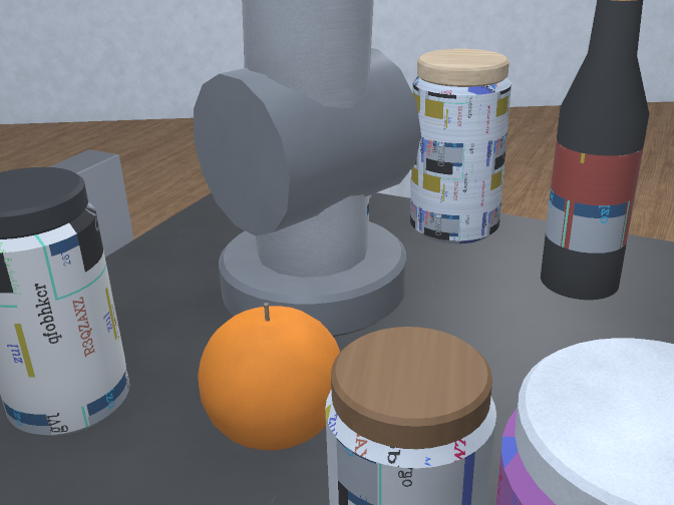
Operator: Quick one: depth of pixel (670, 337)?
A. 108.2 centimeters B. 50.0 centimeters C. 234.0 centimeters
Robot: B
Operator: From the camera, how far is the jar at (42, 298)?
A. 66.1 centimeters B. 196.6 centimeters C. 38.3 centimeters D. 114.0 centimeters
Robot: C
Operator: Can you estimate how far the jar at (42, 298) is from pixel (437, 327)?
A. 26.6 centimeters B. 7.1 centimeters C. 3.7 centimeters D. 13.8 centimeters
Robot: A
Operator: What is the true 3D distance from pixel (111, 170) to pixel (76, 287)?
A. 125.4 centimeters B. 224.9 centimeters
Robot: B
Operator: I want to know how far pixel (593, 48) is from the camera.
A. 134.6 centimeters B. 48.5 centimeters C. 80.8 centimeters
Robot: B
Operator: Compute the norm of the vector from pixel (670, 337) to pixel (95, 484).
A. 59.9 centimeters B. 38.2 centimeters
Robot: B
